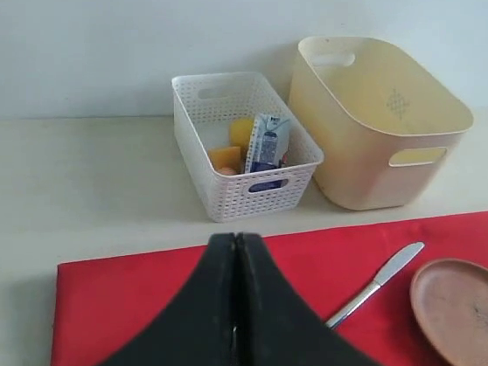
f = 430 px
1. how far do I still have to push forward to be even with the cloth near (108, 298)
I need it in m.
~0.24 meters.
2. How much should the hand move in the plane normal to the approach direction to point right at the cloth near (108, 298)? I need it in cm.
Left: 12 centimeters / down: 21 centimeters.
